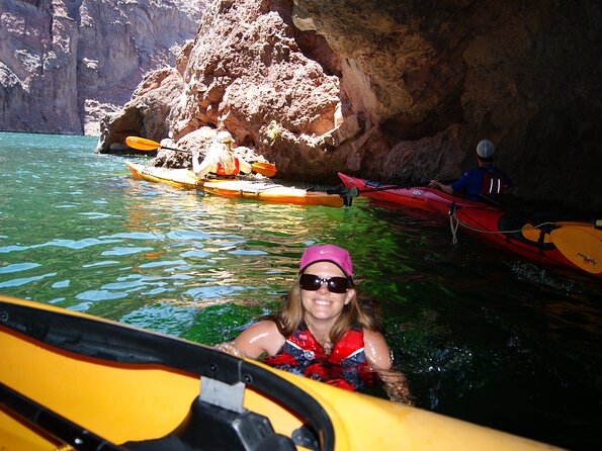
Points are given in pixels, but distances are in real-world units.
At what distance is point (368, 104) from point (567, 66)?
4.25 m

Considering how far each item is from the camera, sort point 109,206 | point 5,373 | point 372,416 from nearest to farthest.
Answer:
1. point 372,416
2. point 5,373
3. point 109,206

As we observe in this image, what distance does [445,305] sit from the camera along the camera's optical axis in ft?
13.2

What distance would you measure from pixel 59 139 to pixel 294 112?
3208 centimetres

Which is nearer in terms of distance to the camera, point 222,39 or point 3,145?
point 222,39

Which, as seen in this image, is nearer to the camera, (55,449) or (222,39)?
(55,449)

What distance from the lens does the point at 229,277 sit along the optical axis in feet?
14.4

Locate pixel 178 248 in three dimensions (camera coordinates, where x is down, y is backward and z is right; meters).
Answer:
(0.25, -5.25, -1.35)

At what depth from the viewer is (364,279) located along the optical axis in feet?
15.0

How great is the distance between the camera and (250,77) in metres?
14.3

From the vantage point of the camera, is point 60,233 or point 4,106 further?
point 4,106

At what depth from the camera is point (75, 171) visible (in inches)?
513

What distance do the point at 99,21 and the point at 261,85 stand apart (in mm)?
57789

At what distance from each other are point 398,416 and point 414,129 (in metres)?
10.0

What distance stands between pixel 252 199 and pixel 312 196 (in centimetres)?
124

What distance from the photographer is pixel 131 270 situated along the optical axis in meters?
4.36

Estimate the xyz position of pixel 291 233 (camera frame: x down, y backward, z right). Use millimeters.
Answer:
(101, -6378, -123)

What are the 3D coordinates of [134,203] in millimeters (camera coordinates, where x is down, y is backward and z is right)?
(-359, -7812, -2753)

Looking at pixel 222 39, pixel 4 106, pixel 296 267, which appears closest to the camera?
pixel 296 267

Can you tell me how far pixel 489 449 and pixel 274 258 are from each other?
3.84 metres

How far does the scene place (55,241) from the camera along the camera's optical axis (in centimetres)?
508

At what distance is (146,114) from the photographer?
976 inches

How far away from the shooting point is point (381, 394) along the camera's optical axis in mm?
2560
